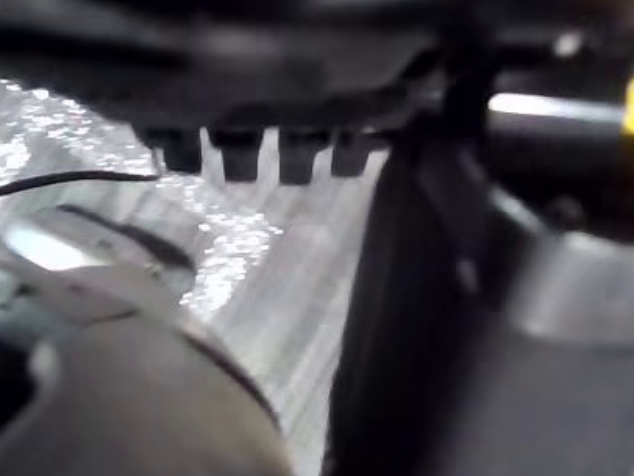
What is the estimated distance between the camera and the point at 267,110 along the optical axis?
0.061 m

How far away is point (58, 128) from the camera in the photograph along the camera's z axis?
58.7 centimetres

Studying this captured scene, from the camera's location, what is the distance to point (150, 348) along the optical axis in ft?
0.348

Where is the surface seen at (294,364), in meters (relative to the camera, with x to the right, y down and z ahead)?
(-0.032, 0.175, 0.656)

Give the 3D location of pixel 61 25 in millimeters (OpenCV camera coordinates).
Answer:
(-26, -21, 44)

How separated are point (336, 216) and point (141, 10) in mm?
624

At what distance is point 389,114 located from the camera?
2.39 inches

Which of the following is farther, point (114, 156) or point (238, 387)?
point (114, 156)

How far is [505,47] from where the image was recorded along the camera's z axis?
4.9 cm

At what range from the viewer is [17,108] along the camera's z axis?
0.569m

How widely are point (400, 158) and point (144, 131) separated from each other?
51mm

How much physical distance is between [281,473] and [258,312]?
1.801 feet

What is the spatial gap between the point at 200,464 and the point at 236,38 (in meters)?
0.071

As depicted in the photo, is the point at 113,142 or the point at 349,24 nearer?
the point at 349,24

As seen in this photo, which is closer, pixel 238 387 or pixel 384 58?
pixel 384 58

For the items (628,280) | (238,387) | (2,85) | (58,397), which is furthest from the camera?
(2,85)

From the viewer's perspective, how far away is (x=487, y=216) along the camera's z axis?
0.046 metres

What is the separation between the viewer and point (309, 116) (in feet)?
0.205

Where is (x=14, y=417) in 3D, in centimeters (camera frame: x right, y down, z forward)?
(-4.6, 2.7, 6.9)

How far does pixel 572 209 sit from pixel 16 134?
68.3cm

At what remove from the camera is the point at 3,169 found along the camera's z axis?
573mm

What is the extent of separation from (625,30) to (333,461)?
6.8cm

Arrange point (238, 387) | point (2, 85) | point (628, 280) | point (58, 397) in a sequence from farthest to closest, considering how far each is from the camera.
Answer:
1. point (2, 85)
2. point (238, 387)
3. point (58, 397)
4. point (628, 280)
